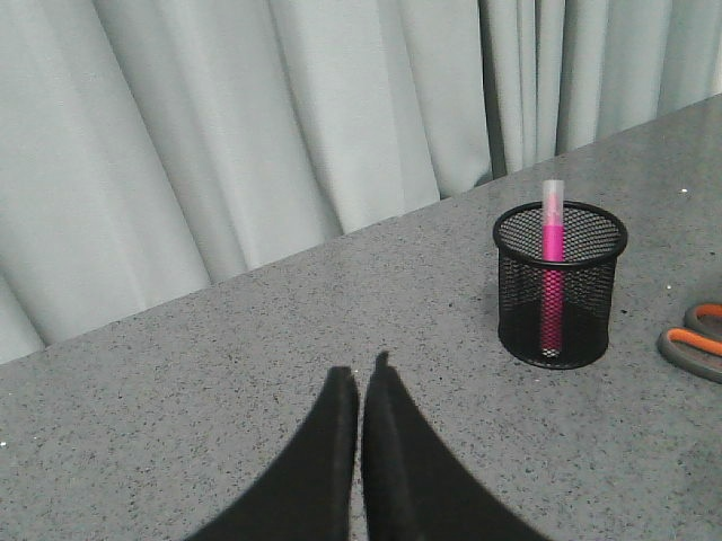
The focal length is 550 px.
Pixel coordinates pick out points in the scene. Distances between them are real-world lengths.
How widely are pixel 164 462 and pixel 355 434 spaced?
0.349m

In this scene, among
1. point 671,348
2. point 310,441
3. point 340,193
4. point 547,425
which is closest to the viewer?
point 310,441

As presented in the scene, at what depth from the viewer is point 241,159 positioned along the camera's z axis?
20.53 inches

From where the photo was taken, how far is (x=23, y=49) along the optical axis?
1.347 feet

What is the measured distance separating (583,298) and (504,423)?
0.326 feet

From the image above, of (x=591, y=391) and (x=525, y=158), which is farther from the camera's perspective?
(x=525, y=158)

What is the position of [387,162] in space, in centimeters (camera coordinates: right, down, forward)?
(2.8, -9.2, 60.2)

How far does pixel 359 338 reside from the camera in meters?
0.468

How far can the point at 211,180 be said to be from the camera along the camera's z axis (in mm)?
541

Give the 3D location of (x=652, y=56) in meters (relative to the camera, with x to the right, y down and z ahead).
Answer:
(0.385, -0.253, 0.744)

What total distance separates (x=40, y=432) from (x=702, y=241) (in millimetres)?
585

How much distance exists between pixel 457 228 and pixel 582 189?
6.24 inches

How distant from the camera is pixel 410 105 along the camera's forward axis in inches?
23.11

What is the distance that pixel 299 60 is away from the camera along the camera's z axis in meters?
0.536

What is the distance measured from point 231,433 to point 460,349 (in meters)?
0.184

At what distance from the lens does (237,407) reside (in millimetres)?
419

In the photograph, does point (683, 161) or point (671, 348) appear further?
point (683, 161)

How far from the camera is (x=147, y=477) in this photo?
37.6 centimetres

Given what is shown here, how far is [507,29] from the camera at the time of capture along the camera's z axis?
626 mm

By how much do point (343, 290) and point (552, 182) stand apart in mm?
217

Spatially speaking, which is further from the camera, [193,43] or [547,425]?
[193,43]

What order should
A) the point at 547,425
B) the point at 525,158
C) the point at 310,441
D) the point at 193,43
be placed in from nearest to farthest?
1. the point at 310,441
2. the point at 547,425
3. the point at 193,43
4. the point at 525,158

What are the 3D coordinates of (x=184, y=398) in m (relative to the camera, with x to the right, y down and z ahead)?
(-0.137, 0.117, 0.434)
